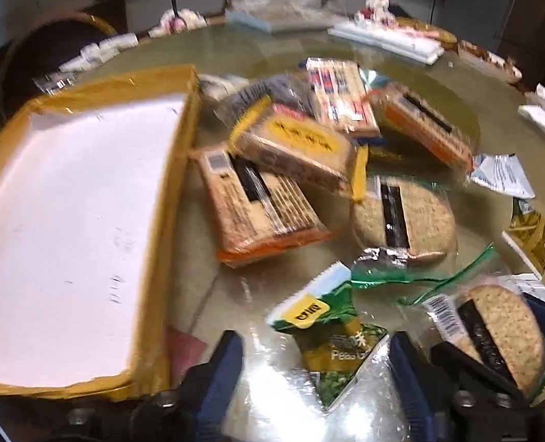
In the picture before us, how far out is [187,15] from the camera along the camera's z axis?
667 millimetres

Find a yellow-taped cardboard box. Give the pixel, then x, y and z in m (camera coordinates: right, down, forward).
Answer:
(47, 221), at (-0.185, -0.006, 0.211)

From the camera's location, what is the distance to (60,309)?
0.529ft

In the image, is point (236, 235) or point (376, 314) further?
point (376, 314)

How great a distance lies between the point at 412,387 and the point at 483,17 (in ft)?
6.120

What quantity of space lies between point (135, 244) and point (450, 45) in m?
0.896

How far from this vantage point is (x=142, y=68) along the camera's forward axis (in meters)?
0.494

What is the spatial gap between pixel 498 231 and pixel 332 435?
0.815 feet

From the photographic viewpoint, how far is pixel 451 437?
5.7cm

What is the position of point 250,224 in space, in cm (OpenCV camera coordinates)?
(-1.3, 0.2, 18.5)

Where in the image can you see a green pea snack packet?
(338, 344)

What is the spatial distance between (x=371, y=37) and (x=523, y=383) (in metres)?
0.658

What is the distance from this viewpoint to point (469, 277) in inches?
5.92

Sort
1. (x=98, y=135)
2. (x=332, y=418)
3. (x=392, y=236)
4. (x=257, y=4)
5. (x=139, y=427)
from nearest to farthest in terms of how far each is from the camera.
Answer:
1. (x=139, y=427)
2. (x=332, y=418)
3. (x=392, y=236)
4. (x=98, y=135)
5. (x=257, y=4)

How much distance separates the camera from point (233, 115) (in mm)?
270

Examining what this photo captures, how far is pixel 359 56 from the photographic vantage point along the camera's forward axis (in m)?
0.487

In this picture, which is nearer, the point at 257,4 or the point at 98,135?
the point at 98,135

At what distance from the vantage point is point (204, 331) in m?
0.195

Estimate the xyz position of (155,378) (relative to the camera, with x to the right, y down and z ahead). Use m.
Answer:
(-0.054, 0.067, 0.120)
